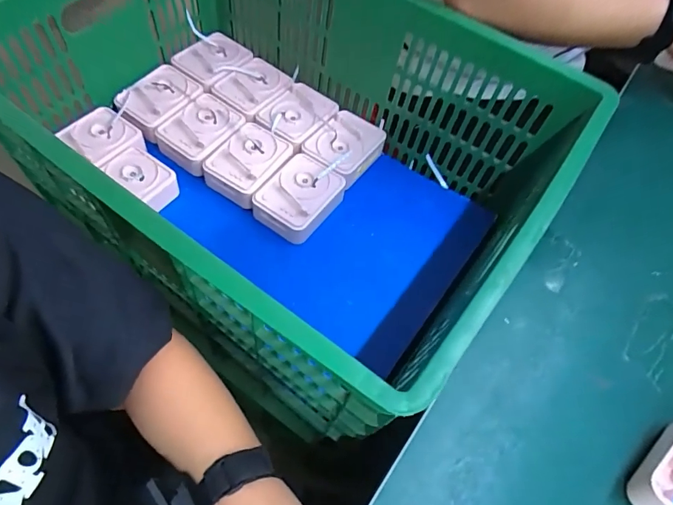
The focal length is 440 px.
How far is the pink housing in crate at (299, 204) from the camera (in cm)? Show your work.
Endpoints: (329, 168), (272, 230)
Physical size ≈ 12.8 cm
Size in pixels = √((329 − 272)² + (230 − 168)²) = 84 px
Depth = focal length × physical size / size in pixels = 440 × 12.8 / 84 = 67.0 cm
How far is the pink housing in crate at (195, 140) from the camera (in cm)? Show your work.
Endpoints: (221, 100), (172, 160)
Physical size ≈ 12.7 cm
Size in pixels = √((221 − 172)² + (160 − 100)²) = 77 px
Depth = focal length × physical size / size in pixels = 440 × 12.7 / 77 = 72.6 cm
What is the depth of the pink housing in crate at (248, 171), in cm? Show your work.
Endpoints: (270, 131), (220, 194)
Physical size ≈ 12.6 cm
Size in pixels = √((270 − 220)² + (194 − 131)²) = 80 px
Depth = focal length × physical size / size in pixels = 440 × 12.6 / 80 = 69.3 cm
